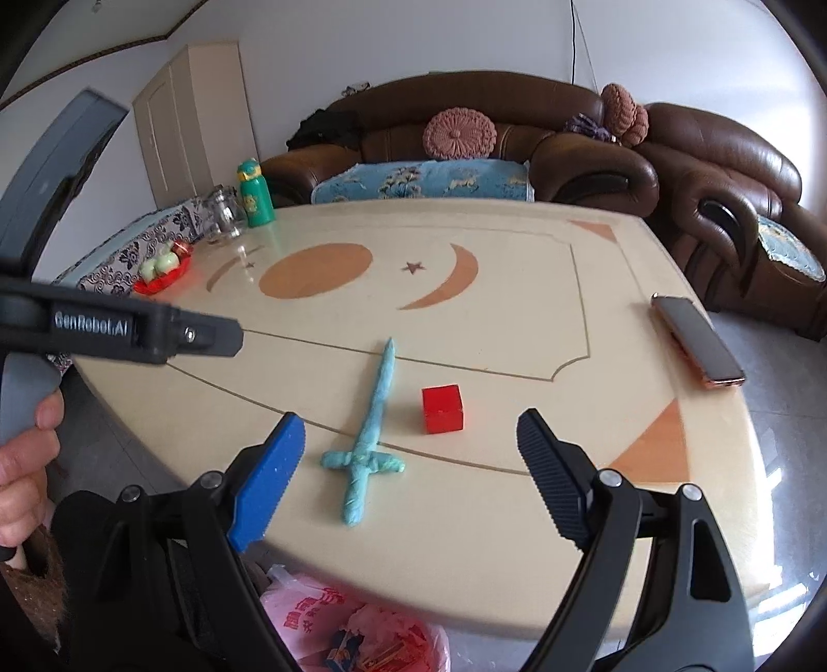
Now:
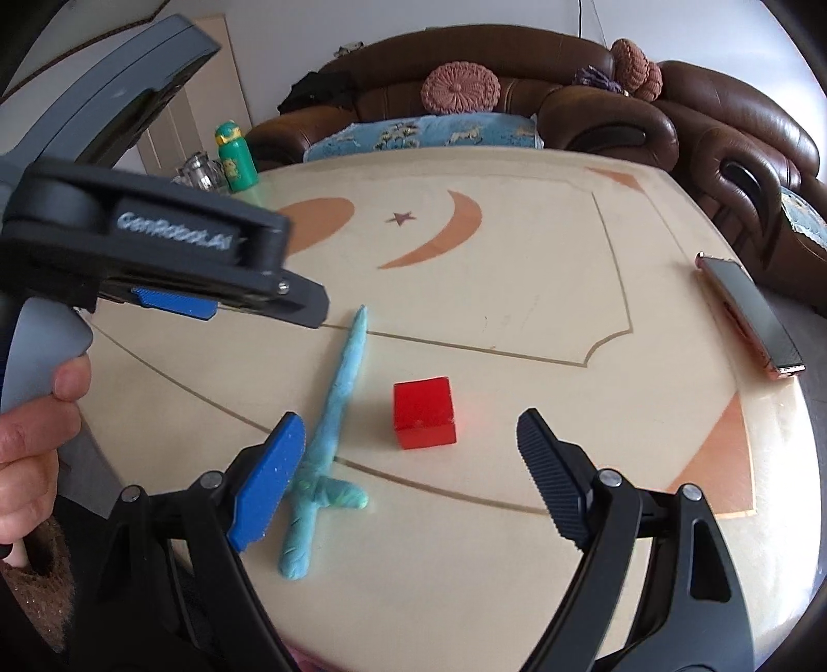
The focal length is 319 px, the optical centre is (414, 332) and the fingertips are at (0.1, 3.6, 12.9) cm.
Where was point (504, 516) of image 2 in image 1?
[495, 476]
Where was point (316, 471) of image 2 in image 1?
[368, 448]
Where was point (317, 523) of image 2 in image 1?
[368, 484]
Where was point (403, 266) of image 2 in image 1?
[419, 308]
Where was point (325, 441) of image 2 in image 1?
[373, 429]
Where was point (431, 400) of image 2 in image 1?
[448, 399]
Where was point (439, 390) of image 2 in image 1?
[452, 393]
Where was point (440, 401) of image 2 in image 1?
[453, 400]
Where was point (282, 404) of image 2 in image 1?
[332, 406]
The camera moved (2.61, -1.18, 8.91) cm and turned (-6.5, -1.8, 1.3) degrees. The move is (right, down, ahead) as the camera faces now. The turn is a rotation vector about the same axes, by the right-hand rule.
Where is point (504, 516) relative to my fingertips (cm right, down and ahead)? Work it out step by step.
In image 1: (495, 476)
Lens distortion: too large to triangulate
Estimated depth ~ 13.7 cm
Right of the camera ~ 4.5 cm
Down from the camera ~ 9.3 cm
Offset = (right, down, depth) - fingertips = (4.5, 9.3, 13.7) - (0.1, 3.6, 12.9) = (4.4, 5.7, 0.8) cm
Between the fingers? no
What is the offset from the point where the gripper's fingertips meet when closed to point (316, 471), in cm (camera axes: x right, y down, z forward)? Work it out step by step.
In image 1: (368, 448)
Lens distortion: too large to triangulate
Estimated depth ~ 15.4 cm
Right of the camera ~ -5.3 cm
Down from the camera ~ 7.5 cm
Offset = (right, down, depth) - fingertips = (-5.3, 7.5, 15.4) - (0.1, 3.6, 12.9) = (-5.4, 3.9, 2.5) cm
Between the fingers? no
